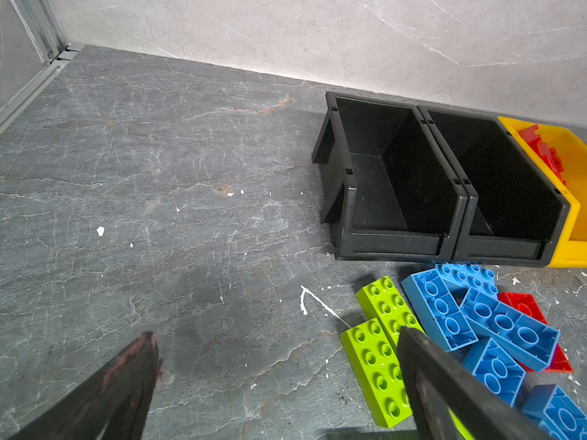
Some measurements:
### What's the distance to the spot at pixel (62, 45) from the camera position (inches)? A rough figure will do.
Approximately 16 in.

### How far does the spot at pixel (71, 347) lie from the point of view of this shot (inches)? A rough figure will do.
Looks like 7 in.

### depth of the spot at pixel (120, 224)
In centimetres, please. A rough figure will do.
It's 24 cm away.

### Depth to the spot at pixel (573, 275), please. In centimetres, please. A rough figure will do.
Roughly 33 cm.

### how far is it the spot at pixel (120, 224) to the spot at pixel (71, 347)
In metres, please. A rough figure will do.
0.10 m

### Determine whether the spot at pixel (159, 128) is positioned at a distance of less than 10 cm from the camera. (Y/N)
N

